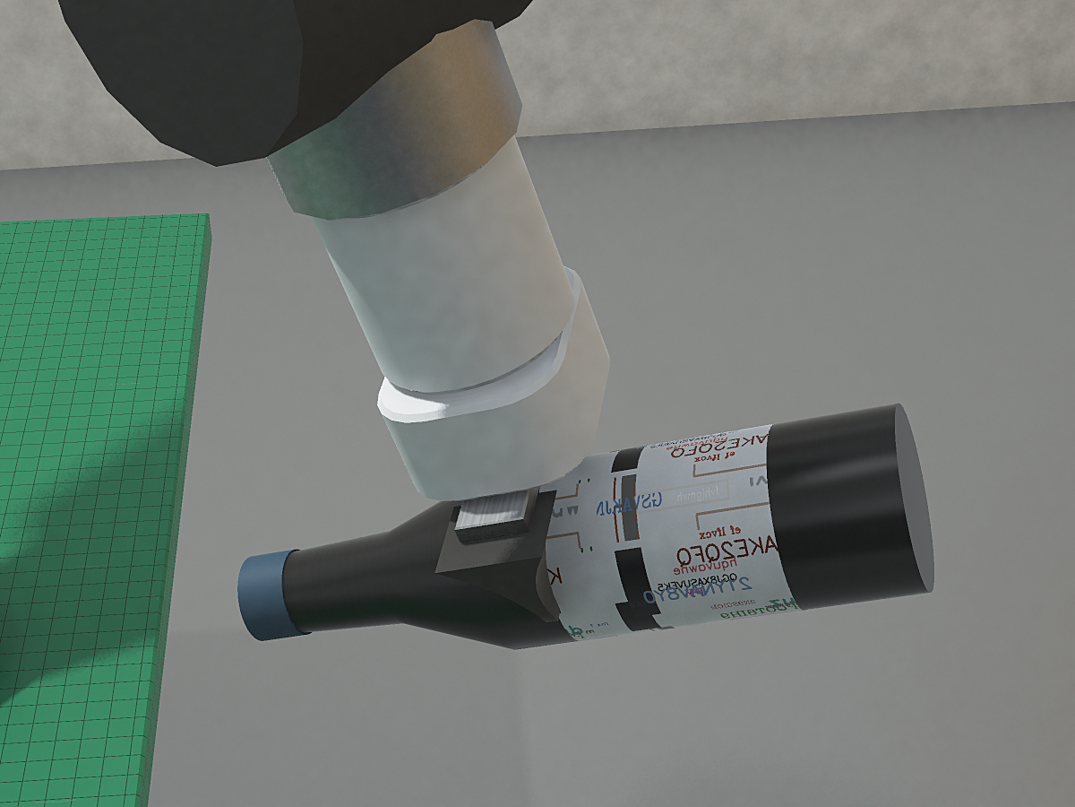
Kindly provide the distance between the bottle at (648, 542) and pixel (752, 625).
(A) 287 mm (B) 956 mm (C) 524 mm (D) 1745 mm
D
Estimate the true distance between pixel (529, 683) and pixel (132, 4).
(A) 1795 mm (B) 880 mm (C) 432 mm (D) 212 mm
A
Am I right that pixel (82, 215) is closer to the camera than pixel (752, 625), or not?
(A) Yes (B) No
B
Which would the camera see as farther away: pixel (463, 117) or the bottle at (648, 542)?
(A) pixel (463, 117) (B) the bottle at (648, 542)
B
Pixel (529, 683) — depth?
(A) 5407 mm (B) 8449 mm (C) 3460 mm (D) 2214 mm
D
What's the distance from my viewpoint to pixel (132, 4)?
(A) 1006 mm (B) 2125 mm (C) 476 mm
C
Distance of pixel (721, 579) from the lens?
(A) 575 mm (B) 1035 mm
A
